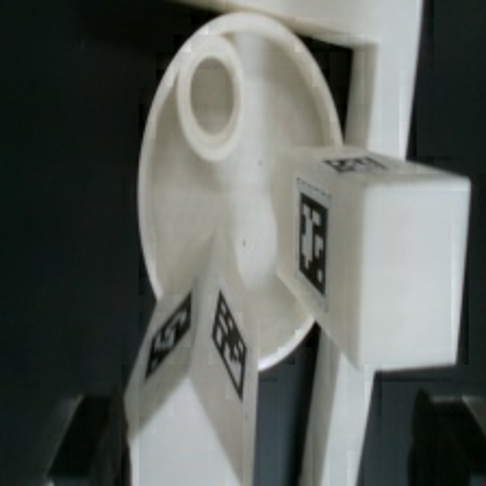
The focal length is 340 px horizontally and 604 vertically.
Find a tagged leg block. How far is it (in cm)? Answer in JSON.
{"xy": [382, 261], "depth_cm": 10.7}
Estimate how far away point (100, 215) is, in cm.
18.6
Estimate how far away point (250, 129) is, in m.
0.179
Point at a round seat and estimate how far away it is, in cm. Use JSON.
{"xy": [218, 239], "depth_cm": 15.0}
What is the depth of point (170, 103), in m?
0.163
